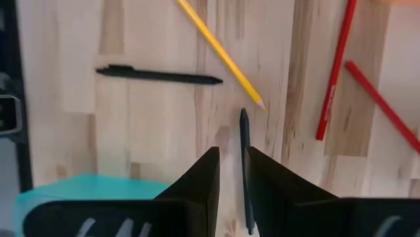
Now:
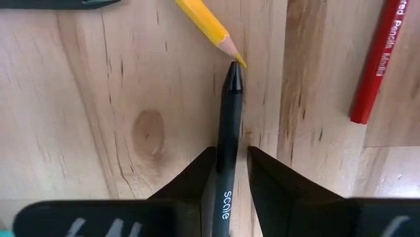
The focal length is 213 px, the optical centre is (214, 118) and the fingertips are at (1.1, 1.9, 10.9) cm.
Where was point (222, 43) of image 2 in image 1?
[259, 103]
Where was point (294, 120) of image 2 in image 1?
[290, 137]
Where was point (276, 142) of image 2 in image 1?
[281, 147]
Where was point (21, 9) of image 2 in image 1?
[182, 83]
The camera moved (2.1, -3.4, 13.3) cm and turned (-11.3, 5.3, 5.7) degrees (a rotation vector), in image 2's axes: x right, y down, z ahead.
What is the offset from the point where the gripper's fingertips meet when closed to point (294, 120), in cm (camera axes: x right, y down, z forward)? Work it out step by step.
In image 1: (290, 137)
Lens distortion: small
Corrected for the turn = (290, 137) rotated by (11.3, -5.3, -5.7) degrees = (268, 88)
Shift in y = 88 - 120 = -32 px
Pixels from centre = 88 - 118 = -30 px
Depth = (focal length × move down - pixels from centre × move ahead) / shift = (213 × (-3.4) - (-30) × 13.3) / (-32) = (-724.2 - (-399)) / (-32) = -325.2 / (-32) = 10.2 cm
Right of the camera = (x - centre x) × depth / focal length = (294 - 214) × 10.2 / 213 = 3.8 cm
Down from the camera = (y - centre y) × depth / focal length = (120 - 118) × 10.2 / 213 = 0.1 cm
Offset = (right, down, depth) - fingertips = (3.8, 0.1, 10.2) - (1.1, 1.9, 10.9) = (2.7, -1.8, -0.7) cm
Would the fingertips close on that exact spot? no
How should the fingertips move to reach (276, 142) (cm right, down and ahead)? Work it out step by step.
In image 1: (281, 147)
Lens distortion: small
Corrected for the turn = (281, 147) rotated by (11.3, -5.3, -5.7) degrees = (260, 99)
Shift in y = 99 - 142 = -43 px
Pixels from centre = 99 - 118 = -19 px
Depth = (focal length × move down - pixels from centre × move ahead) / shift = (213 × (-3.4) - (-19) × 13.3) / (-43) = (-724.2 - (-252.7)) / (-43) = -471.5 / (-43) = 11.0 cm
Right of the camera = (x - centre x) × depth / focal length = (276 - 214) × 11.0 / 213 = 3.2 cm
Down from the camera = (y - centre y) × depth / focal length = (142 - 118) × 11.0 / 213 = 1.2 cm
Offset = (right, down, depth) - fingertips = (3.2, 1.2, 11.0) - (1.1, 1.9, 10.9) = (2.1, -0.7, 0.1) cm
Would the fingertips close on that exact spot? maybe
